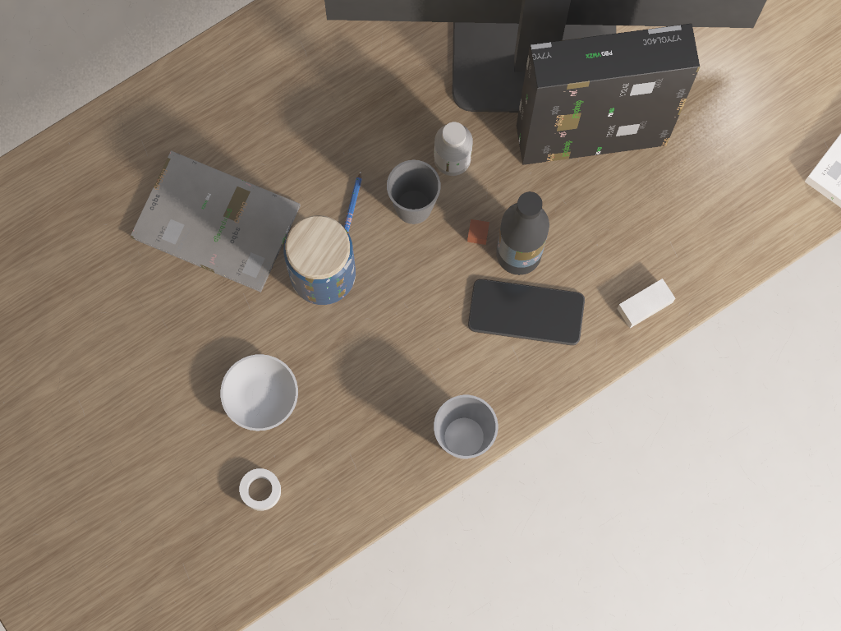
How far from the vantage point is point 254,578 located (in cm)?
233.6

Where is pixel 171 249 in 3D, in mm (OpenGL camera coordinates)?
(-326, 87, -2420)

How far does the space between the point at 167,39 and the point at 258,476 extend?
117.6cm

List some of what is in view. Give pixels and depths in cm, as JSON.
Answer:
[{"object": "block", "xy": [478, 232], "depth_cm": 241.2}, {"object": "book", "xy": [215, 221], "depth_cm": 242.8}]

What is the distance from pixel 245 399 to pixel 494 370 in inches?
12.70

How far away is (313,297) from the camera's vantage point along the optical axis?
237.4 cm

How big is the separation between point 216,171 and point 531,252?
1.451 feet

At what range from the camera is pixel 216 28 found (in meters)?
2.500

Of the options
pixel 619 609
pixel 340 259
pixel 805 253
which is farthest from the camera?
pixel 619 609

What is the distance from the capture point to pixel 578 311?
2406mm

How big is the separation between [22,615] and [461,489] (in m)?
0.961

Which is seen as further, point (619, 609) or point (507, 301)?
point (619, 609)

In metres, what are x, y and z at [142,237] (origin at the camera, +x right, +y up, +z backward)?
(-0.364, 0.103, -2.423)

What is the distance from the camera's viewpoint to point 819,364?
3.145 m

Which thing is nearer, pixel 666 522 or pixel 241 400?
pixel 241 400

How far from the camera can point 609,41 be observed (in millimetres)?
2181

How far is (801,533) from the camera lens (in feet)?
10.107

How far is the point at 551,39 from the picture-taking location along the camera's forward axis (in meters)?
2.359
